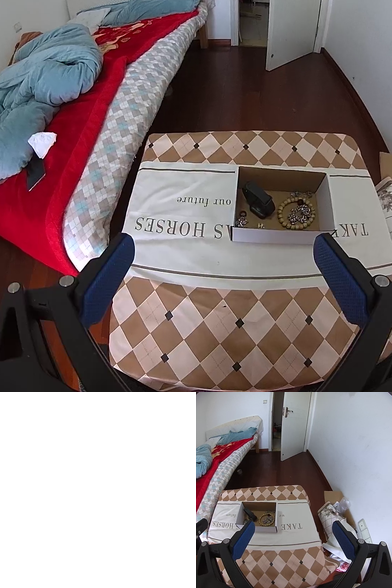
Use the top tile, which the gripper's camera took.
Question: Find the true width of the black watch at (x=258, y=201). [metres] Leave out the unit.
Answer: 0.076

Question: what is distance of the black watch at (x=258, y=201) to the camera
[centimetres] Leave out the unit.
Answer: 39.7

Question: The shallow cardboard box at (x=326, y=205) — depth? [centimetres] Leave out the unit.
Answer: 37.7

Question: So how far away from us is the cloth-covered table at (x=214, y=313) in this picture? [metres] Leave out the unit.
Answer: 0.312

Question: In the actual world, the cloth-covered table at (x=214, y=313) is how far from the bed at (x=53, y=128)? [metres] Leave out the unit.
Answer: 0.709

